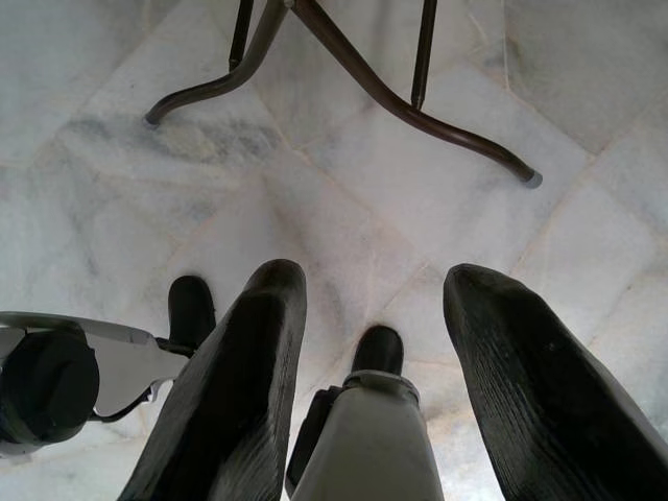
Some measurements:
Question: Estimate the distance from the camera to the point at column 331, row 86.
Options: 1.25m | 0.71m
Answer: 0.71m

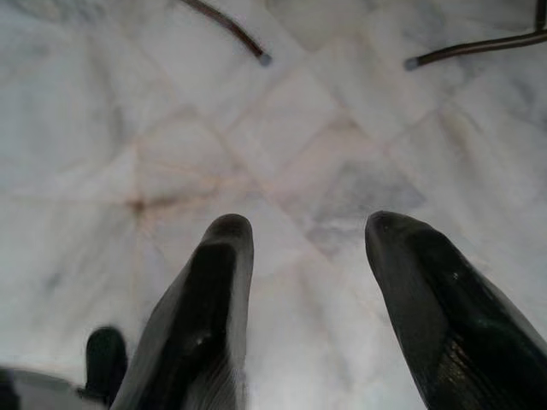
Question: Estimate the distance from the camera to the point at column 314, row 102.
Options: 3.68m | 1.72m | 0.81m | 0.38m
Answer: 0.81m

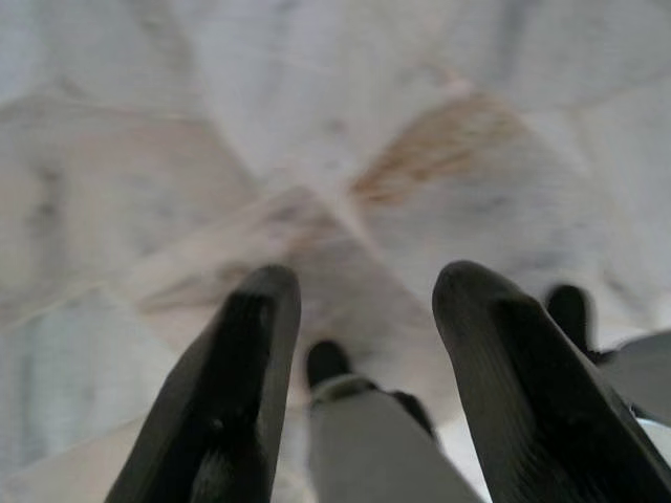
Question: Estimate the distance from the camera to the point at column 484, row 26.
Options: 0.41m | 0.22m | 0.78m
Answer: 0.78m

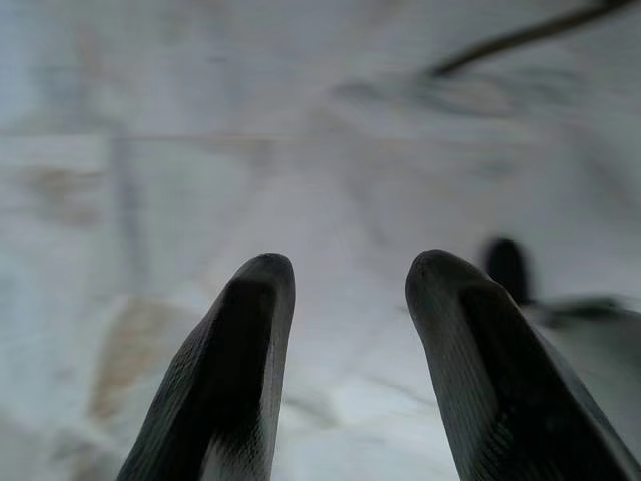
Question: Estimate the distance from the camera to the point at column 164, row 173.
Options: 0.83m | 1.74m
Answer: 0.83m

